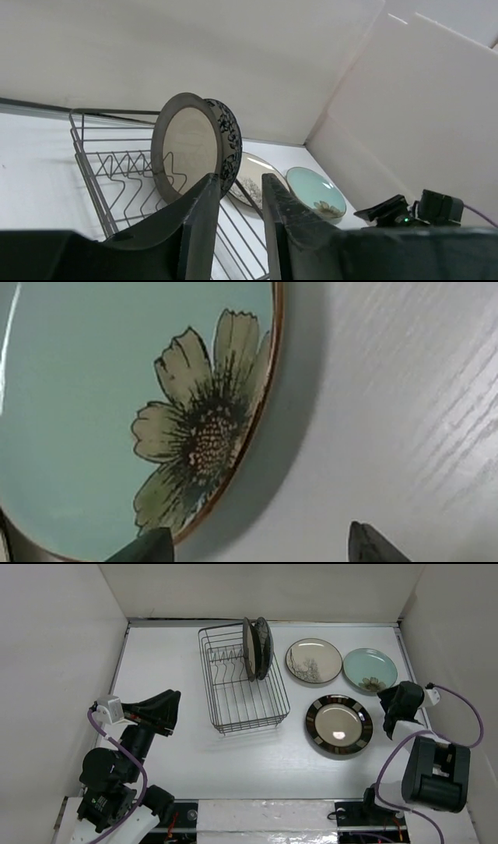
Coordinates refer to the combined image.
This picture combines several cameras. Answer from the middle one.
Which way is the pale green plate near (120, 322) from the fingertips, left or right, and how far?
left by 6.9 centimeters
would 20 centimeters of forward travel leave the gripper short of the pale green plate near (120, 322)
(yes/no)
no
